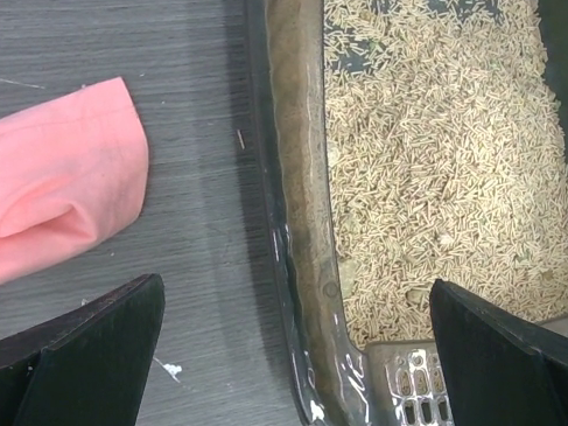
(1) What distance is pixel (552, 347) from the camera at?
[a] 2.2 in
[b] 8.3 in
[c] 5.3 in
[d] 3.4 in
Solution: d
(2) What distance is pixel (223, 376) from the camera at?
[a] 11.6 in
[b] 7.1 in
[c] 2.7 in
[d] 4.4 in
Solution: a
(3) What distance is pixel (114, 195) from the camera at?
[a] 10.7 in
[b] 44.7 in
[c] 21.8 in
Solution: a
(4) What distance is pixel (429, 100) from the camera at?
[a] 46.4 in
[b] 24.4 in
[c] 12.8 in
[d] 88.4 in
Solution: c
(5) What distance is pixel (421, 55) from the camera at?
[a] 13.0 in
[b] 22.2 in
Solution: a
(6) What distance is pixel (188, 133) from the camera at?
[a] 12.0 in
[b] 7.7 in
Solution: a
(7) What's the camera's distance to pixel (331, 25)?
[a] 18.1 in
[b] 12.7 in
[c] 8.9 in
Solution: b
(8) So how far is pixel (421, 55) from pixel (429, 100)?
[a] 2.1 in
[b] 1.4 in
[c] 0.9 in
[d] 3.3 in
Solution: b
